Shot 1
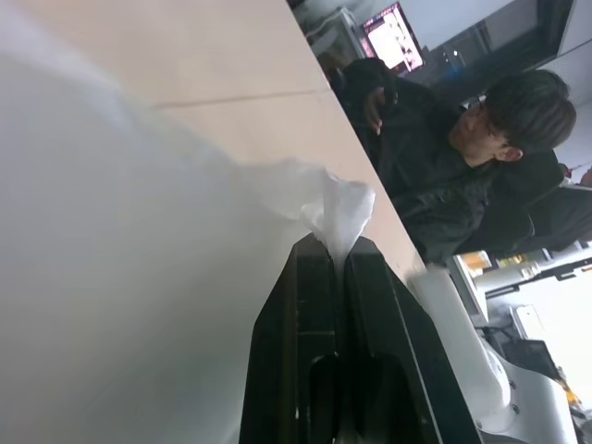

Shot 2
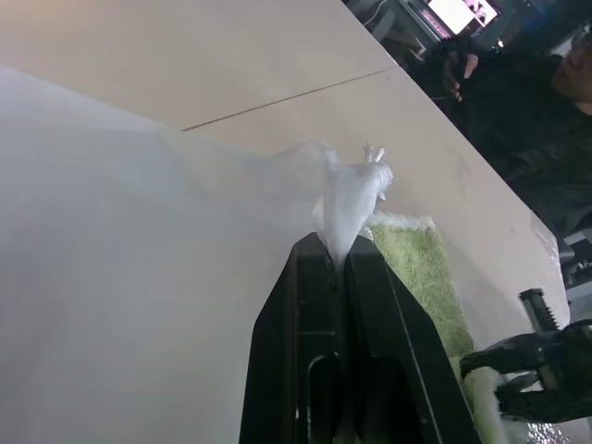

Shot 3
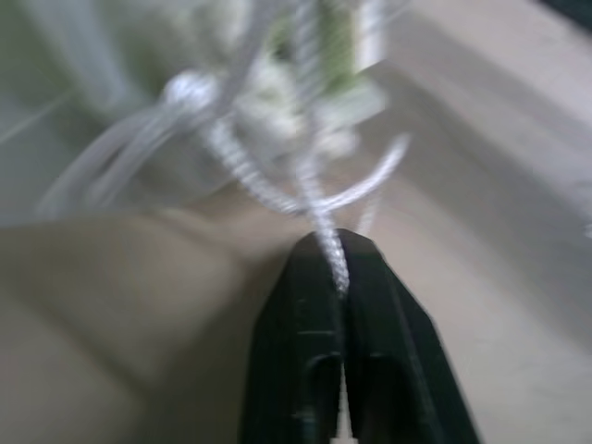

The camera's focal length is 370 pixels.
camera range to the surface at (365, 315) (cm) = 6.4
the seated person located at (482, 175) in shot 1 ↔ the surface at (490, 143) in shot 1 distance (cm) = 9.5
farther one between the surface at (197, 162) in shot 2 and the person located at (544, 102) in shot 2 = person located at (544, 102) in shot 2
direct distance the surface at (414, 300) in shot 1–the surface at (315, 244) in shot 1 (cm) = 2.4
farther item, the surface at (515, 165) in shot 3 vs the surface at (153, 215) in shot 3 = surface at (515, 165) in shot 3
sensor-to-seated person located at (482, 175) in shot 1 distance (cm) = 98.2
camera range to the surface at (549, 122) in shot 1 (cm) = 85.9
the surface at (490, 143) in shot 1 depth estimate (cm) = 92.4
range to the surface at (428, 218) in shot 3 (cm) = 12.5
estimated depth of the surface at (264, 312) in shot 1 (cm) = 6.8
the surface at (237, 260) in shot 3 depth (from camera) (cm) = 9.3
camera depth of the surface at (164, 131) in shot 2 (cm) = 20.4
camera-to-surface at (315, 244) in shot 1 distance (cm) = 8.2
